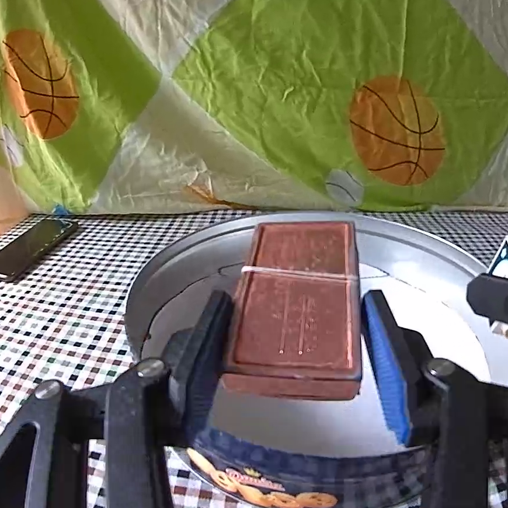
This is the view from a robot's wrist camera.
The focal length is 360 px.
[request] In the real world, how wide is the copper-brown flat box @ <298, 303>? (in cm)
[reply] 4.1 cm
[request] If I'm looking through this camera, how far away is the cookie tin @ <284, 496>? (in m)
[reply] 0.126 m
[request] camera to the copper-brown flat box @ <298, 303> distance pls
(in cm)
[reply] 11.6 cm
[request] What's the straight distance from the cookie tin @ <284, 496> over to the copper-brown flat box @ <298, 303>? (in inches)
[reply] 4.0 in
